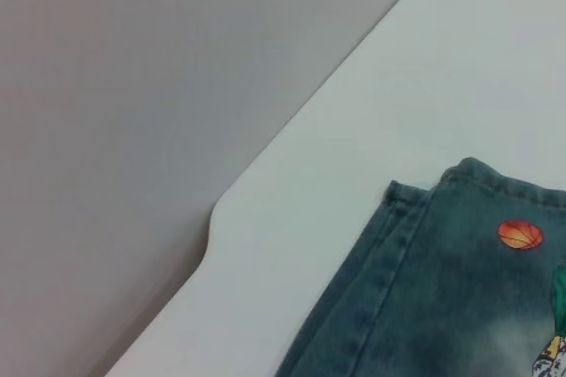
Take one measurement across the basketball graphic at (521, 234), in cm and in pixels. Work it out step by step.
Physical span ≈ 2.9 cm
Opposite edges: (499, 234), (542, 234)
Span in pixels = 542 - 499 = 43 px
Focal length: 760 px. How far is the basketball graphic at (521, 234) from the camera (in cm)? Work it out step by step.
Depth = focal length * physical span / span in pixels = 760 * 2.9 / 43 = 51.3 cm
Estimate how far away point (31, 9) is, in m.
0.332
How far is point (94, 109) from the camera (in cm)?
39.1
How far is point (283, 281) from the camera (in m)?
0.501
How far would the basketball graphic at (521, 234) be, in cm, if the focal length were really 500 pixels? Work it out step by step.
Depth = focal length * physical span / span in pixels = 500 * 2.9 / 43 = 33.7 cm
